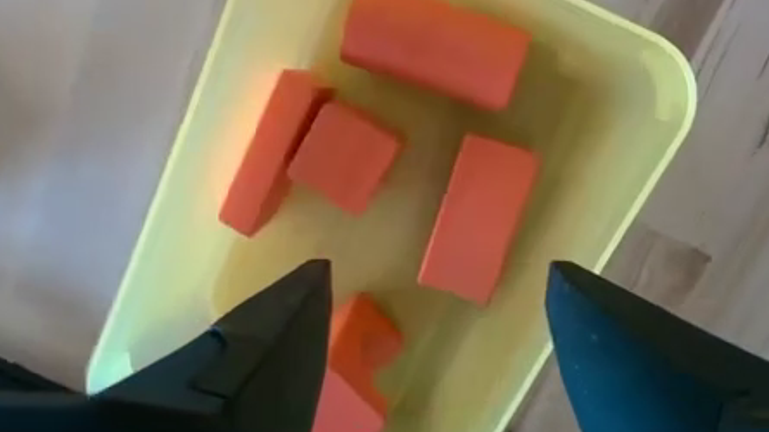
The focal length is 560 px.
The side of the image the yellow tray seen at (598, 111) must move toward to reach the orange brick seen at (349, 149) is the left.
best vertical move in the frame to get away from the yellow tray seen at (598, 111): down
